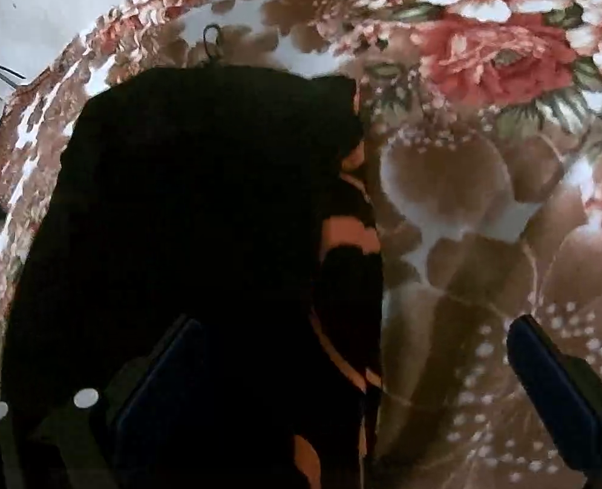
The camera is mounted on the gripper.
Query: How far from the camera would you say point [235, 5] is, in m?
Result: 0.398 m, roughly.
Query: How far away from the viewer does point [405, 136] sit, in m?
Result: Approximately 0.248 m.
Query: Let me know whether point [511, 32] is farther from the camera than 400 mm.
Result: No.
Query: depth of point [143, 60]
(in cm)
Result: 49.5 cm or so.
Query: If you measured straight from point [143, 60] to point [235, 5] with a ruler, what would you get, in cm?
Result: Close to 19.0 cm.
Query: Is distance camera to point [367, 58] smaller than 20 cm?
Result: No.
